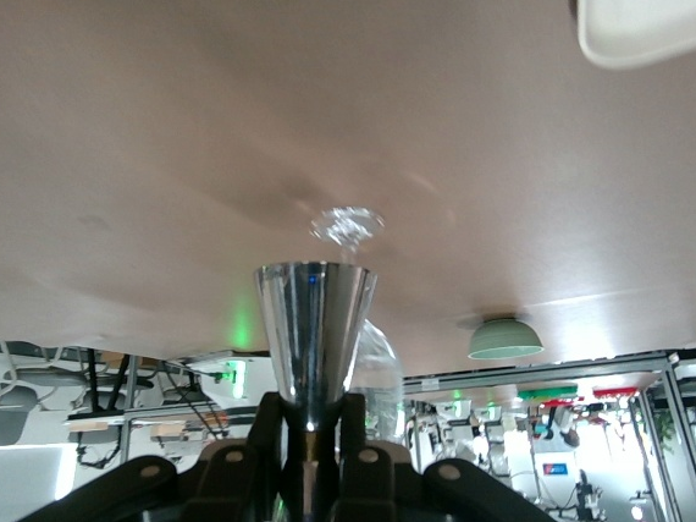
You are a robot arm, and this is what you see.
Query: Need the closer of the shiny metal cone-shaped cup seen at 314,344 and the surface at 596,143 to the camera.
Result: shiny metal cone-shaped cup seen at 314,344
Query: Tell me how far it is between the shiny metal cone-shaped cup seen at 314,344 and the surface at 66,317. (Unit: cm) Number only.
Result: 68.5
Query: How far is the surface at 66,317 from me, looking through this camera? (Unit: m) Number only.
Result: 0.688
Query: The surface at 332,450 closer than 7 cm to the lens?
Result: no
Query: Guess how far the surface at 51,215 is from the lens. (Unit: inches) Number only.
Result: 15.5
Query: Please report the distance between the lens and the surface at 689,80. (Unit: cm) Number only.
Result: 28.3
